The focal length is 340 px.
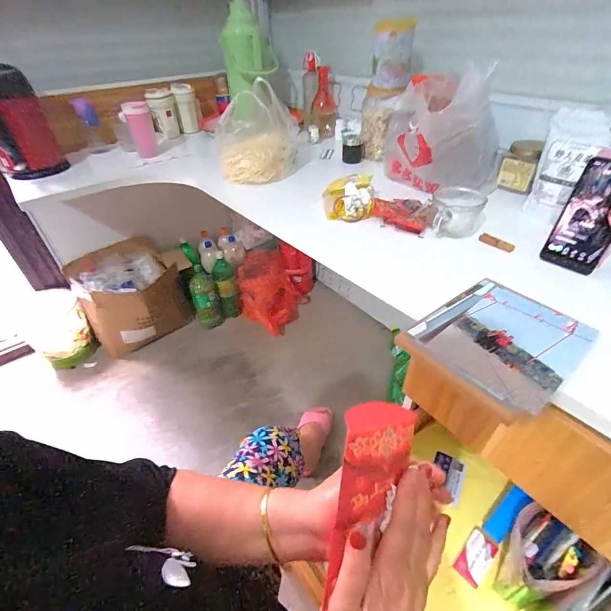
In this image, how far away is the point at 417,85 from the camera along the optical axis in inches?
27.48

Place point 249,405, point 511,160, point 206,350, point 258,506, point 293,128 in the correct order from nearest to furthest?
point 258,506
point 511,160
point 293,128
point 249,405
point 206,350

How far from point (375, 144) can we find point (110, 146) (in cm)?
87.2

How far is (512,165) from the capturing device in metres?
0.782

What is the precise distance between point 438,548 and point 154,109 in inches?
51.34

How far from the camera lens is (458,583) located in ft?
1.650

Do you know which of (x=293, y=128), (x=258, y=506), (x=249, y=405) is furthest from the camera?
(x=249, y=405)

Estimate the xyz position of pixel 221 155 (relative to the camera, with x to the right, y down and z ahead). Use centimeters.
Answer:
(-22.8, -40.9, 92.3)

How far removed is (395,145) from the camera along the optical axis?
0.833 meters

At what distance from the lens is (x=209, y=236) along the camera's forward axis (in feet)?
5.173

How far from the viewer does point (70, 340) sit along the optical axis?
4.413 feet

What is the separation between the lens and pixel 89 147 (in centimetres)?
111.8

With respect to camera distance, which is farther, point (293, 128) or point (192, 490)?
point (293, 128)

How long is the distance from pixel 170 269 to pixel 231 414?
1.944 ft

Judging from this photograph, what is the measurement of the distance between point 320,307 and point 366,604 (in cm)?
141.3

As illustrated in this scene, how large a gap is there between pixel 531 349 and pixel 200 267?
1229 mm

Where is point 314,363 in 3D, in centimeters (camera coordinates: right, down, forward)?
(3.7, 24.1, 140.5)

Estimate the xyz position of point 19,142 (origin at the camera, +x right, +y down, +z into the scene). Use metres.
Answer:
(-0.819, -0.465, 0.967)

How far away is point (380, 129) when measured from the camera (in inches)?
37.60

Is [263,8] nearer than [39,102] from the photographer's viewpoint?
No

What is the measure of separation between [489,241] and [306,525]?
57.0 cm

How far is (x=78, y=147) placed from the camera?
1103 mm

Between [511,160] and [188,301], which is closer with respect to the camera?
[511,160]
